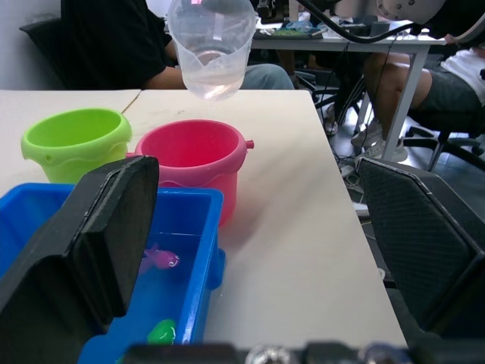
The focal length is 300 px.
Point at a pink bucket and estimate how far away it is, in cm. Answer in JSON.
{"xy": [199, 153], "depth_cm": 35.5}
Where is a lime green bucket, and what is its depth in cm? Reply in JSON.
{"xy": [68, 149], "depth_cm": 29.9}
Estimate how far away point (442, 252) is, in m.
0.06
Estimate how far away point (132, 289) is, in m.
0.07
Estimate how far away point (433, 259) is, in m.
0.07
